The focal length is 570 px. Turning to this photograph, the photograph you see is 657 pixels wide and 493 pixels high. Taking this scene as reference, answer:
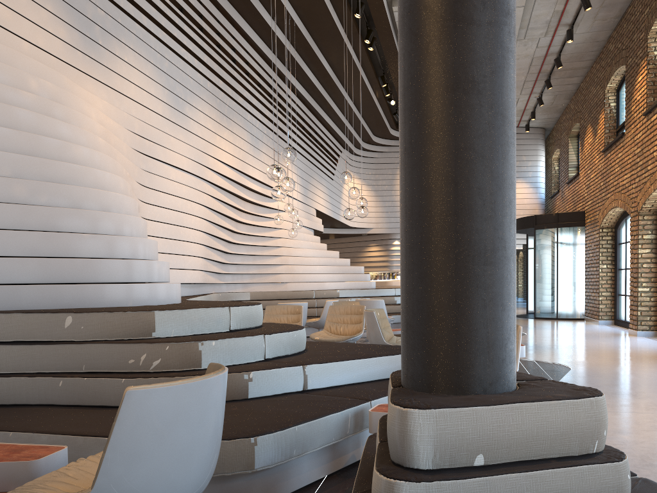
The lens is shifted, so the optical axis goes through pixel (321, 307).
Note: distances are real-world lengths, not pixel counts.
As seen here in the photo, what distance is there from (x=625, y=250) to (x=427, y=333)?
40.0ft

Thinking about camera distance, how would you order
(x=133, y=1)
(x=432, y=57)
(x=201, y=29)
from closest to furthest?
(x=432, y=57) < (x=133, y=1) < (x=201, y=29)

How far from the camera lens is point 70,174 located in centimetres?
420

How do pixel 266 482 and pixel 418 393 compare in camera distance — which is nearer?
pixel 418 393

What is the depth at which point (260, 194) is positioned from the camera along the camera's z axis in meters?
10.5

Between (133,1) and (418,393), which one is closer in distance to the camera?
(418,393)

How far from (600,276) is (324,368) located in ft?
37.2

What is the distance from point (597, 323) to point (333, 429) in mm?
11963

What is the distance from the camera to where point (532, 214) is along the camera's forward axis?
1903 cm

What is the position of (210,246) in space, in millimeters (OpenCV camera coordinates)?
(-1672, -916, 8508)

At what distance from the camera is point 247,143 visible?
943 centimetres

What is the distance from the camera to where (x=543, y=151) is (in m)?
19.0

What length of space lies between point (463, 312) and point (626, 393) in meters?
4.26

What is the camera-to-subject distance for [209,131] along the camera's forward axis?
314 inches

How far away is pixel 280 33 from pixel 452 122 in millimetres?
9476

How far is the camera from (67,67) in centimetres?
507

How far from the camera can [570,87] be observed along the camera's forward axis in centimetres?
1503

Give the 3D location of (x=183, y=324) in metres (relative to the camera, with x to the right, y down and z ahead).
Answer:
(-0.87, 0.11, 3.56)

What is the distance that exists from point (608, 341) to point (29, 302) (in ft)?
29.1

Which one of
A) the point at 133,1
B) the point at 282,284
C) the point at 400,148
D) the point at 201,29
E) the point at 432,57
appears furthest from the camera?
the point at 282,284

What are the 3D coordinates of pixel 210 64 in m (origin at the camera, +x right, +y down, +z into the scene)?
(-1.58, -3.44, 8.00)

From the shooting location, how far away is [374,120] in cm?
1648

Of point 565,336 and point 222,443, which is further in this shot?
point 565,336
